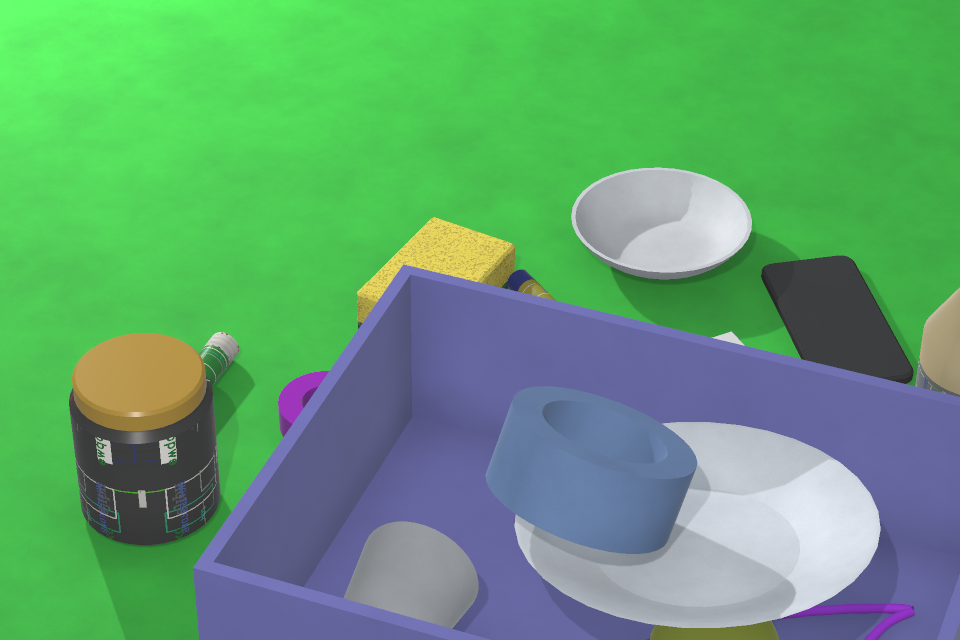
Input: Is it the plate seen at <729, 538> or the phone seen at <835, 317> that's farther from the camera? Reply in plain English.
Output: Probably the phone.
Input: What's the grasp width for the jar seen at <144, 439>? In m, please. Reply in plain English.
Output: About 0.09 m.
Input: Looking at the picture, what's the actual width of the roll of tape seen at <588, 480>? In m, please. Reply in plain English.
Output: 0.11 m or so.
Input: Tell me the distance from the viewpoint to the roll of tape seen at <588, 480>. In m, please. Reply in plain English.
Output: The depth is 1.40 m.
